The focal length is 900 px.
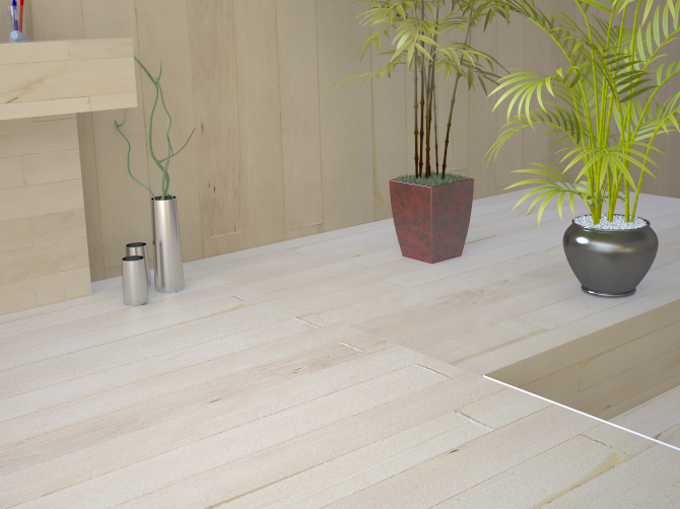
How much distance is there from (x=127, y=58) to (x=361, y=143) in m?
1.41

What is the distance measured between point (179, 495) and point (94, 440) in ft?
0.98

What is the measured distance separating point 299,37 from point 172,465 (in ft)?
6.40

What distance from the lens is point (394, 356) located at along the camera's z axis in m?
2.19

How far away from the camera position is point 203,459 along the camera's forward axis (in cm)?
170

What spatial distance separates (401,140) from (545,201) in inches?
50.5

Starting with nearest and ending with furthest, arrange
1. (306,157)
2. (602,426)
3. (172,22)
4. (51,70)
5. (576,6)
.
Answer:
(602,426) < (51,70) < (172,22) < (306,157) < (576,6)

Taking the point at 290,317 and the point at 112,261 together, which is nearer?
the point at 290,317

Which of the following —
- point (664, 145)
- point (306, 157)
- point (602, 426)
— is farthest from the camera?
point (664, 145)

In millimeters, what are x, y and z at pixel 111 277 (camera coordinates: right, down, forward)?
(-748, 74, 2915)

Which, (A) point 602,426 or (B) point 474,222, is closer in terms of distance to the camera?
(A) point 602,426

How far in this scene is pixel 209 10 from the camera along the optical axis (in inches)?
117

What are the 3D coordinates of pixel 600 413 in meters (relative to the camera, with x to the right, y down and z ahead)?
(0.68, 0.41, 2.40)

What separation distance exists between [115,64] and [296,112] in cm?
113

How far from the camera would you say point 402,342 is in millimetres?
2283

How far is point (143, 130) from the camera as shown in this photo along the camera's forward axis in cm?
289

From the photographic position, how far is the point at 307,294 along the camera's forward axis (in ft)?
8.82

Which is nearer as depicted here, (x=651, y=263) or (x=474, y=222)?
(x=651, y=263)

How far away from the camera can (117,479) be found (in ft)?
5.37

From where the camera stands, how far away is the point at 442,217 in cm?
294

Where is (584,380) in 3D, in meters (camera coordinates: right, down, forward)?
(0.62, 0.32, 2.33)

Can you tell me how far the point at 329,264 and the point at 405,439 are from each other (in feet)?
4.26

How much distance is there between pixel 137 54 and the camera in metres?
2.83
